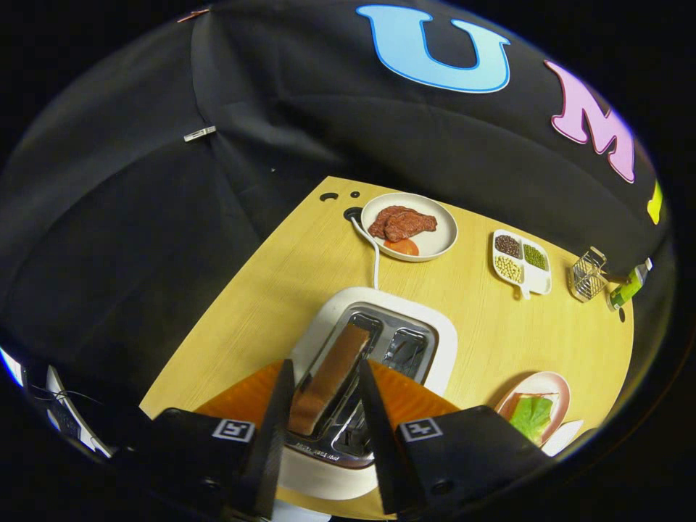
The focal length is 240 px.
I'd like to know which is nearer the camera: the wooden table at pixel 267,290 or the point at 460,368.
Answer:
The point at 460,368
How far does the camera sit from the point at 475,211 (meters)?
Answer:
0.549 meters
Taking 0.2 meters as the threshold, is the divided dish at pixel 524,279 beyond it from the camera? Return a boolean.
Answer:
True
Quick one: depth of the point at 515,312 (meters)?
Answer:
0.342 meters
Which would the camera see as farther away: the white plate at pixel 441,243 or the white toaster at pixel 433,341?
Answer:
The white plate
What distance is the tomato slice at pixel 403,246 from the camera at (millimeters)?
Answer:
439 millimeters
